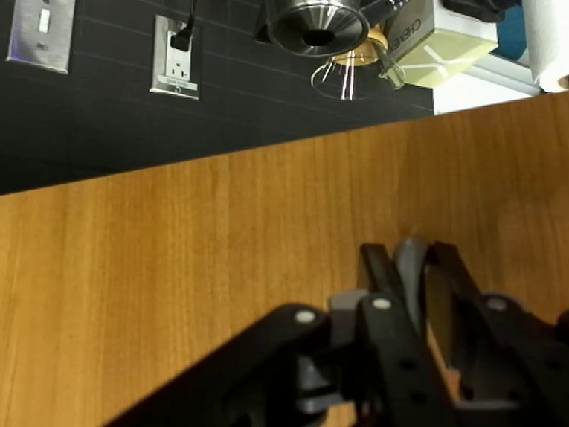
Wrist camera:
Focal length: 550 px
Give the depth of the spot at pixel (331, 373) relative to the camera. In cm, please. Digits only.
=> 12.1
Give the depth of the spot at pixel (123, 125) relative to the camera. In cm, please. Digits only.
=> 72.9
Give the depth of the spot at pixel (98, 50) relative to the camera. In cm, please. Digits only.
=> 73.0
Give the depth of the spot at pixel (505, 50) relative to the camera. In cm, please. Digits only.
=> 136.6
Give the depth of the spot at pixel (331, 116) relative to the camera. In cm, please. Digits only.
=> 90.0
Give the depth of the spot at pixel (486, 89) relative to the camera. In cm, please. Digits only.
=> 139.8
